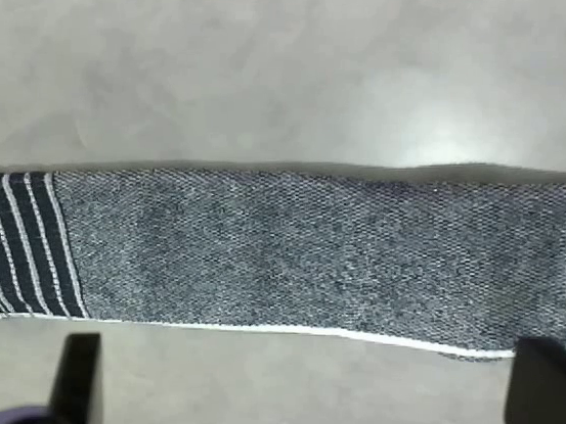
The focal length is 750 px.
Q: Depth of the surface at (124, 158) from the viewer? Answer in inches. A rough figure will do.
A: Depth: 24 inches.
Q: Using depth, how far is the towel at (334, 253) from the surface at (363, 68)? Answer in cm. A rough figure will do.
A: That's roughly 14 centimeters.
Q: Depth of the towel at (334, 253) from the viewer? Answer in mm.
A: Around 596 millimeters.
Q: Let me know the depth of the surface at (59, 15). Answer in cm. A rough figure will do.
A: It's about 56 centimeters away.
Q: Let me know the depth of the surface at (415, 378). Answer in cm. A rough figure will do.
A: Its depth is about 67 centimeters.
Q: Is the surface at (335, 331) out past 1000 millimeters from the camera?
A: no
